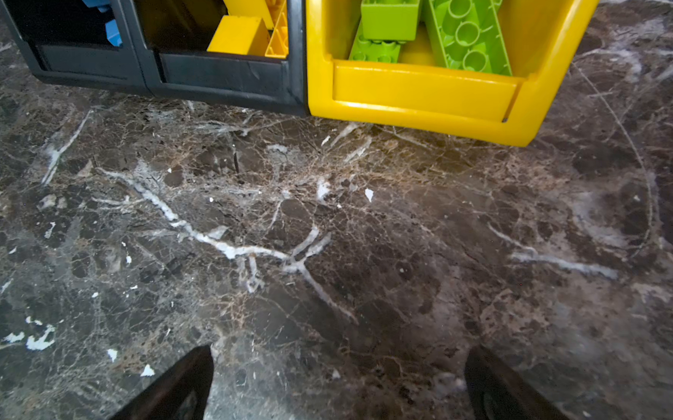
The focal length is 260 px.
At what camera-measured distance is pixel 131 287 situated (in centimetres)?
16.9

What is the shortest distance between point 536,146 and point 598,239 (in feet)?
0.188

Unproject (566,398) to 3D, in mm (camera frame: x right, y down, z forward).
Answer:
(104, 80, 114)

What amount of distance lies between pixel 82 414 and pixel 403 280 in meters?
0.199

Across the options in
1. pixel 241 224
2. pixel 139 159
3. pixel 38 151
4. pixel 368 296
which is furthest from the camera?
pixel 38 151

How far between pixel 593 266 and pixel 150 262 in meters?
0.259

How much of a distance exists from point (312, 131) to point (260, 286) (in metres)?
0.105

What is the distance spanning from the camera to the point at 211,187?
0.184m

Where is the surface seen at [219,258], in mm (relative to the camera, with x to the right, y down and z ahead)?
(-76, 30, 165)

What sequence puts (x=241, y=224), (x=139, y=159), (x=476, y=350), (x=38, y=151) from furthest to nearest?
(x=38, y=151) → (x=139, y=159) → (x=241, y=224) → (x=476, y=350)

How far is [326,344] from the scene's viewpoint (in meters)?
0.138

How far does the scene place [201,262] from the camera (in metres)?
0.166

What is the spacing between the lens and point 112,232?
185 millimetres

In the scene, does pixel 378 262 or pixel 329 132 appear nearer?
pixel 378 262

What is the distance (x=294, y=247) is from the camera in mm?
159

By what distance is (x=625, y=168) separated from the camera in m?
0.142

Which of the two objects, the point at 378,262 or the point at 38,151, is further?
the point at 38,151

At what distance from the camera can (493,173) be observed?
15.3 centimetres

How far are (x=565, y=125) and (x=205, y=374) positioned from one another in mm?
222

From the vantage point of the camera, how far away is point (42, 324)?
0.559 feet

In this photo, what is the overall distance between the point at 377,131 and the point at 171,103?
6.98 inches

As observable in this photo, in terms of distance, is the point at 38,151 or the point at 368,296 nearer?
the point at 368,296

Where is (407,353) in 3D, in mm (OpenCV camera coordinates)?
(36, 69, 130)
